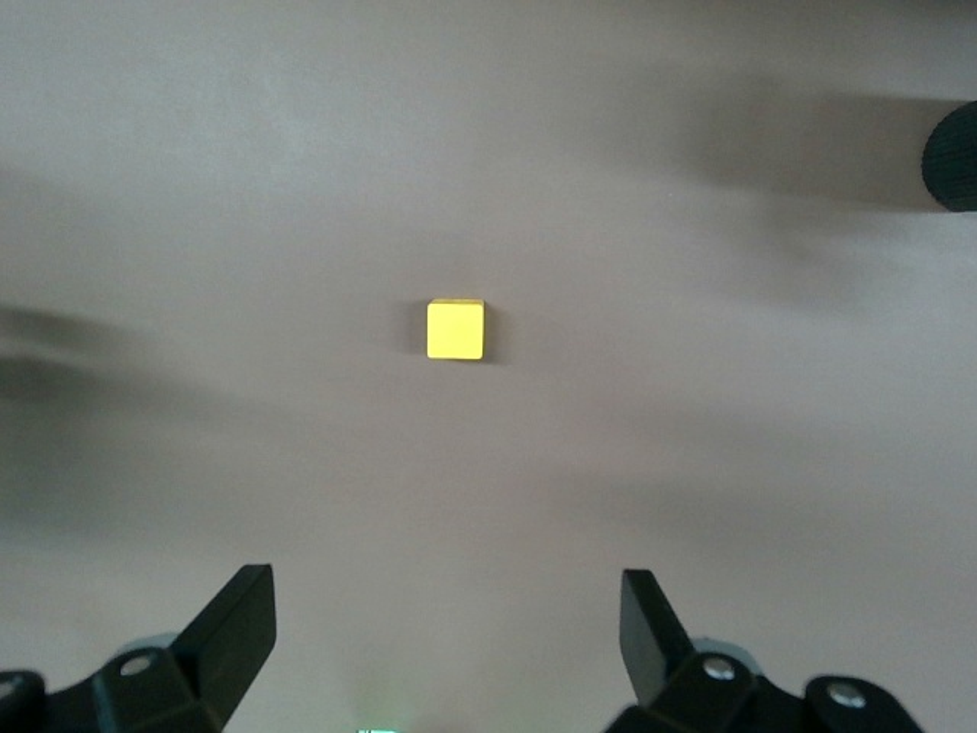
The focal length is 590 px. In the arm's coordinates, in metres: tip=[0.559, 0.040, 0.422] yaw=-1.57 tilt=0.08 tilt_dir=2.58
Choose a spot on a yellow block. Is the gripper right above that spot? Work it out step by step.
Yellow block: pixel (455, 321)
Where the gripper would land: (494, 351)
Offset right in the picture ≈ -0.033 m
Offset up in the picture ≈ 0.035 m
Picture right, in the arm's axes = (cos(yaw), sin(yaw)) = (cos(-1.57), sin(-1.57)) = (0.001, -1.000)
Picture up, in the arm's axes = (-sin(yaw), cos(yaw)) = (1.000, 0.001)
Move = offset right * picture right + offset up * picture up = -0.033 * (0.001, -1.000) + 0.035 * (1.000, 0.001) = (0.035, 0.033) m
Target = tip + move = (0.559, 0.040) + (0.035, 0.033) = (0.594, 0.073) m
Length of the move = sqrt(0.035^2 + 0.033^2) = 0.048 m
Lined up (within 0.02 m)? 0.048 >= 0.02, so no
